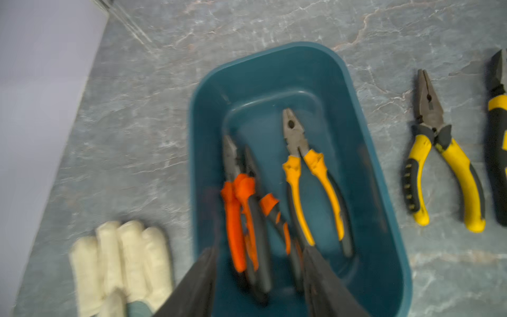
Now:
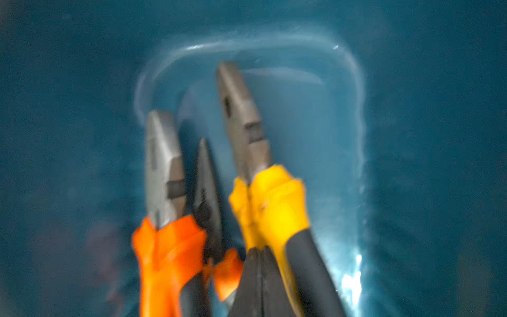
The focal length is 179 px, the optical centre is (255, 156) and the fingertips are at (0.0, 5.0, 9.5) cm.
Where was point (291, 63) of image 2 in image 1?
[291, 103]
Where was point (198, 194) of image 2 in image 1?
[247, 167]
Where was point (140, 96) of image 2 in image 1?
[222, 130]
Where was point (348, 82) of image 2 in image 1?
[315, 105]
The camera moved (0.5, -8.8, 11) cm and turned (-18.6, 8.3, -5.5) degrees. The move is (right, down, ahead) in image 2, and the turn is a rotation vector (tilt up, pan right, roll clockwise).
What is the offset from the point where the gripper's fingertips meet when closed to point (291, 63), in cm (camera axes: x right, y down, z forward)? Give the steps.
Match in image 1: (291, 103)
Lens distortion: small, but non-square pixels can throw off triangulation
Estimated depth ≈ 10.6 cm
Right of the camera ≈ 2.1 cm
Down from the camera ≈ -5.1 cm
From the fingertips = (right, down, depth) − fingertips = (2.1, -5.1, 10.6) − (0.0, 5.0, 9.5) = (2.1, -10.1, 1.1) cm
Would closing now pinch that exact spot? no
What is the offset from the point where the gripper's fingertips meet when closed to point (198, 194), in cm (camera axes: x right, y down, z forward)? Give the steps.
Match in image 1: (247, 167)
Lens distortion: small
Corrected for the turn = (247, 167) rotated by (18.6, -8.3, 5.5) degrees = (222, 105)
Parallax in y = 105 − 194 = -89 px
Pixels from centre = 105 − 156 = -51 px
Depth = (focal length × move down − pixels from centre × move ahead) / parallax = (179 × (-8.8) − (-51) × 11) / (-89) = (-1575.2 − (-561)) / (-89) = -1014.2 / (-89) = 11.4 cm
Right of the camera = (x − centre x) × depth / focal length = (198 − 255) × 11.4 / 179 = -3.6 cm
Down from the camera = (y − centre y) × depth / focal length = (194 − 156) × 11.4 / 179 = 2.4 cm
From the fingertips = (right, down, depth) − fingertips = (-3.6, 2.4, 11.4) − (0.0, 5.0, 9.5) = (-3.6, -2.6, 1.9) cm
Would closing now pinch that exact spot? no
